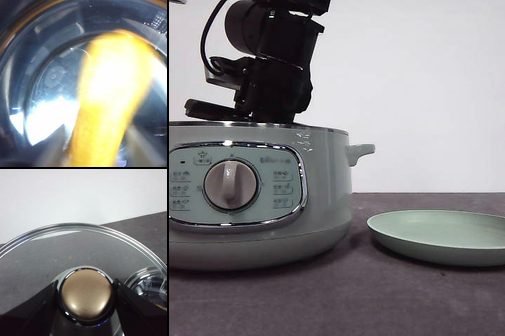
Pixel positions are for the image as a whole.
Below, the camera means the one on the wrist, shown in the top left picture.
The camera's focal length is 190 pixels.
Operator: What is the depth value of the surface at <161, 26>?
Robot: Roughly 14.5 centimetres from the viewpoint.
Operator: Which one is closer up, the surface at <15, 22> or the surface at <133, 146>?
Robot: The closer one is the surface at <133, 146>.
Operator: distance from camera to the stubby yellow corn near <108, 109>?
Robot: Somewhere near 11.6 centimetres.
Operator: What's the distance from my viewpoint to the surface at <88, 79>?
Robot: Estimated at 13.1 centimetres.
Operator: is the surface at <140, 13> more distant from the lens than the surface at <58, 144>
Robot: Yep.
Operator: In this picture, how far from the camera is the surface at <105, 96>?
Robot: About 12.2 centimetres.
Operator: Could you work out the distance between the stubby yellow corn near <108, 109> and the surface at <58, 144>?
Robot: They're about 4.0 centimetres apart.
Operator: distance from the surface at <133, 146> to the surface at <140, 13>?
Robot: ~10.1 centimetres
